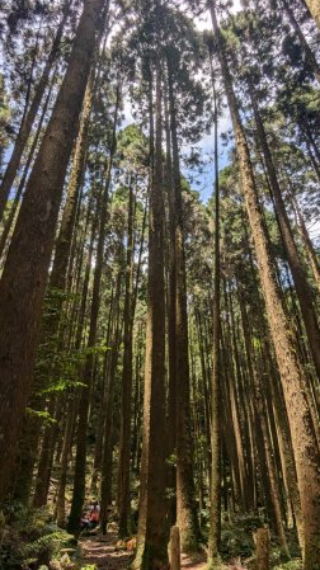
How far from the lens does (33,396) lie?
20.9 feet

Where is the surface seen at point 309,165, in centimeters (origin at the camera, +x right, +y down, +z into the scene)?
(564, -451, 1412)

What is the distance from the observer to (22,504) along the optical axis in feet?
20.3

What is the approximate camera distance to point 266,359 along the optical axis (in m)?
15.8

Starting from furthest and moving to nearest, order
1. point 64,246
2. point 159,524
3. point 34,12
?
1. point 34,12
2. point 64,246
3. point 159,524

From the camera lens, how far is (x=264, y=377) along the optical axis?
18027 mm

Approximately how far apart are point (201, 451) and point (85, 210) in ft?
48.5

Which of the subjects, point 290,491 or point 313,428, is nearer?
point 313,428

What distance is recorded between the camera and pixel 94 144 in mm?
15730

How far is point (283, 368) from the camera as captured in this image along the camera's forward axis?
6320 millimetres

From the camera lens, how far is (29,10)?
41.5 ft

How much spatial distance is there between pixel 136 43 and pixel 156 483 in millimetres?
14859

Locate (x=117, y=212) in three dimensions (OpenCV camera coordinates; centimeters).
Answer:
(-204, -351, 1849)

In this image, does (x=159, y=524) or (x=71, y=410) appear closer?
(x=159, y=524)

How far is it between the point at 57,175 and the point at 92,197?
13042 millimetres

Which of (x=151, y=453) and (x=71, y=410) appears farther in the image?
(x=71, y=410)

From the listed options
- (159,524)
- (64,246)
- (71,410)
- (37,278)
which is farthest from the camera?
(71,410)

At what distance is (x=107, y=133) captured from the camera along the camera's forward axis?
15.5 meters

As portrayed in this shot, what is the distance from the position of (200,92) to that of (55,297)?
11.5m

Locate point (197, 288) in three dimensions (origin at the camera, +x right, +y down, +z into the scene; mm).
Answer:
(2046, 209, 20434)

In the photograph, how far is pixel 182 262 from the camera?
36.7 feet

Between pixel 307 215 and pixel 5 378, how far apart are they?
15121 mm

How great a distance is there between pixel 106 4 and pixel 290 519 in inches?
1008
